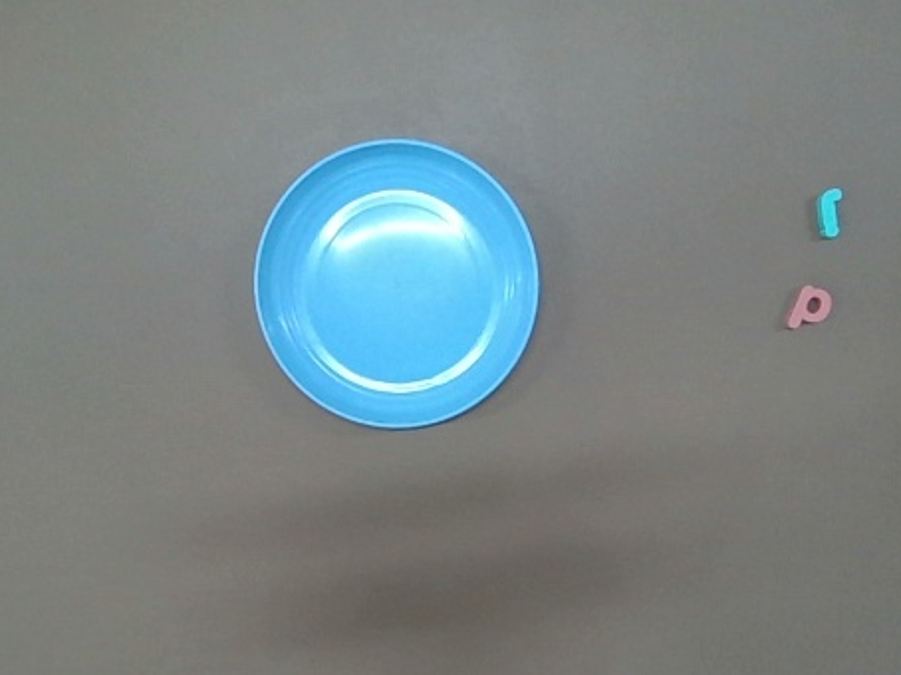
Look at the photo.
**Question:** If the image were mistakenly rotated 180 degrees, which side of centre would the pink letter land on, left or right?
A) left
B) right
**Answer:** A

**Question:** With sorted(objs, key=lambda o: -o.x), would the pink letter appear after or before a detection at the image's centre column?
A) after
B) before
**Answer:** B

